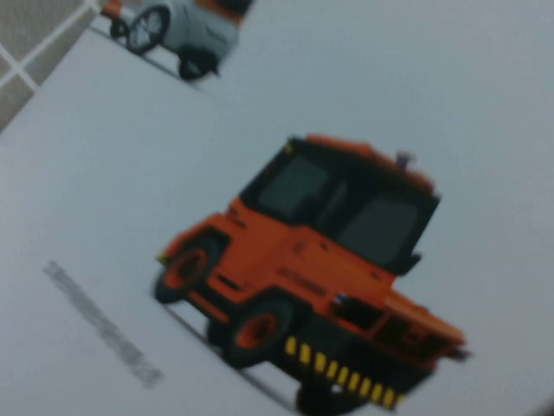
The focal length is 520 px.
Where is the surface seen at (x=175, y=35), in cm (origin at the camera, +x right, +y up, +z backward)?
(-4.0, 7.3, -21.0)

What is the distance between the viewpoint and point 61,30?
220 millimetres

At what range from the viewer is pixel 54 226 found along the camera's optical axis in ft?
0.67

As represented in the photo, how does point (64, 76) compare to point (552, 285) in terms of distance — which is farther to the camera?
point (64, 76)

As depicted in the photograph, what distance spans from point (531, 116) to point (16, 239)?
195 millimetres

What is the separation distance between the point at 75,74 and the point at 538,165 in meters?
0.18

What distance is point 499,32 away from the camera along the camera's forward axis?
7.50 inches

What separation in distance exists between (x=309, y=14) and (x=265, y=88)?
0.110 feet

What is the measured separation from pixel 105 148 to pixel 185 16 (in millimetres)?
61

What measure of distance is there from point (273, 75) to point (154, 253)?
0.08m

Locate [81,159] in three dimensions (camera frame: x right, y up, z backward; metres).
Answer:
(-0.076, 0.024, -0.207)

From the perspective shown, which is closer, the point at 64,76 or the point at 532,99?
the point at 532,99

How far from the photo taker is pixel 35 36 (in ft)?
0.72

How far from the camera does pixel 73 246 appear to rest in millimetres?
201

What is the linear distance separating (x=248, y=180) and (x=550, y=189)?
104 mm

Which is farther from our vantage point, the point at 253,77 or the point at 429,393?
the point at 253,77

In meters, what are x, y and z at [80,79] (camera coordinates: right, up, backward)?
(-0.079, 0.057, -0.215)

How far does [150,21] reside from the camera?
8.37 inches

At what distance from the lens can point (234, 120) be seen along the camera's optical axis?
0.657 ft

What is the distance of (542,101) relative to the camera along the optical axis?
0.604 feet

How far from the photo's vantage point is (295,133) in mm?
195
